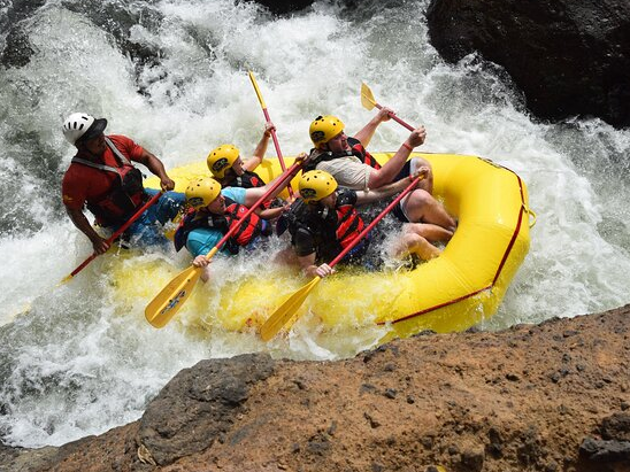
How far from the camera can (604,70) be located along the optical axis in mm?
5787

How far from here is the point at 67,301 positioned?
16.2 feet

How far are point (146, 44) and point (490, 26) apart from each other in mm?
3759

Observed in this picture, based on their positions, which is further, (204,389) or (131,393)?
(131,393)

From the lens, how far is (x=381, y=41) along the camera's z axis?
722 centimetres

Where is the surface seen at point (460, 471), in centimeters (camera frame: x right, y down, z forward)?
(51, 83, 237)

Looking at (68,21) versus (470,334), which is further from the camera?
(68,21)

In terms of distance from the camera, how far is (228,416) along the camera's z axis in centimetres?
276

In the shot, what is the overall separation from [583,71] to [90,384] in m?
4.77

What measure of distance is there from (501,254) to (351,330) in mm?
1099

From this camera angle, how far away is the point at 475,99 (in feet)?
20.9

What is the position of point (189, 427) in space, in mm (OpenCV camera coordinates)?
(-499, 762, 2693)

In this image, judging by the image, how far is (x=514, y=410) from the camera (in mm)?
2470

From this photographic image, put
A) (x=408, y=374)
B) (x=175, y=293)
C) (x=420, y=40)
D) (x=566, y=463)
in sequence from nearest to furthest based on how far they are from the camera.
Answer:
(x=566, y=463) → (x=408, y=374) → (x=175, y=293) → (x=420, y=40)

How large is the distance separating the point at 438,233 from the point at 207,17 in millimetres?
4413

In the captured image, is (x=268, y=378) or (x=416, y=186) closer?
(x=268, y=378)

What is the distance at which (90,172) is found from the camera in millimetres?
4675

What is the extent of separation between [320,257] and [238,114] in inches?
109

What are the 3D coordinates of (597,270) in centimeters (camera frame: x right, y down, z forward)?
(208, 25, 489)

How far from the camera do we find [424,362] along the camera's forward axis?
2.81 metres

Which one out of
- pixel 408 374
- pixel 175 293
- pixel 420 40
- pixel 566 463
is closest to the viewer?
pixel 566 463

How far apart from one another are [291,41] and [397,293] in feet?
13.8

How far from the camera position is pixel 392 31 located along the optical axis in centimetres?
724
